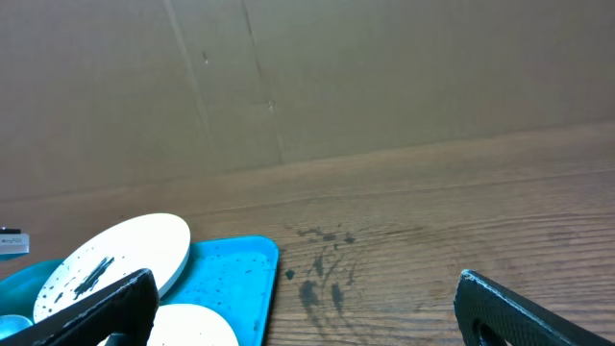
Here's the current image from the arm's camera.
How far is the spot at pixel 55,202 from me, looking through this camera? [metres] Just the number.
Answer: 0.74
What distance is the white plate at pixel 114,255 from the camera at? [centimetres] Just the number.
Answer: 44
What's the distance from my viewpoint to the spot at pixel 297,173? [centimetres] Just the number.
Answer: 60
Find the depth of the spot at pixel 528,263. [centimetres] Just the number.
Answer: 30
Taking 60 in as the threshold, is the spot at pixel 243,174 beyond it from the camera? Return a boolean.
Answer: False
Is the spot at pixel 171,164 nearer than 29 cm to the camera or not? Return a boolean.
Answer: False
